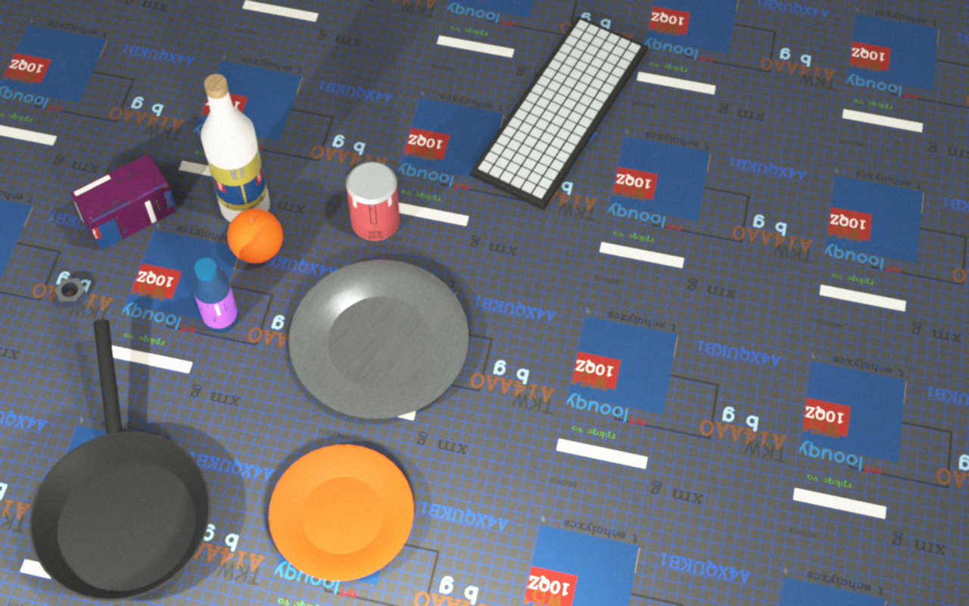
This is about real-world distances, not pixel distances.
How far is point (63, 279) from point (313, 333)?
14.98 inches

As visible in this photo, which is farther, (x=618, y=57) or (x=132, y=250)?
(x=618, y=57)

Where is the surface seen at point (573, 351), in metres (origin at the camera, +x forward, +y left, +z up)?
(2.126, -0.129, -0.071)

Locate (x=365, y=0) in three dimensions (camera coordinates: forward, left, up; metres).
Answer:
(2.445, 0.199, 0.505)

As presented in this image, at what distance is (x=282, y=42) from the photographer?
2.400 metres

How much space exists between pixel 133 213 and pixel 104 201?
0.154 feet

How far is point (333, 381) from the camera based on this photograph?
208.9 cm

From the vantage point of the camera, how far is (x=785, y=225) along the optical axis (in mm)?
2235

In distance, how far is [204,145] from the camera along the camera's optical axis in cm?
207.3

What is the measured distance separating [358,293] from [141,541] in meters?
0.474

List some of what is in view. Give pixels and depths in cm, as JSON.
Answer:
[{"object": "plate", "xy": [341, 512], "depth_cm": 199.8}, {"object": "keyboard", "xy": [559, 112], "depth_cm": 231.5}]

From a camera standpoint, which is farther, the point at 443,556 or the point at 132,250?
the point at 132,250

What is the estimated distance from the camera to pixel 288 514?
1.988m

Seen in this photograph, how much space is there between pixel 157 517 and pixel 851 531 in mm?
945

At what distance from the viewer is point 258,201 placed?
2.192m

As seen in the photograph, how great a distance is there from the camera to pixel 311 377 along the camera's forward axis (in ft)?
6.843

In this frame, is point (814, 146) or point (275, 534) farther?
point (814, 146)

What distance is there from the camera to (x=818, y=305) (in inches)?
85.32
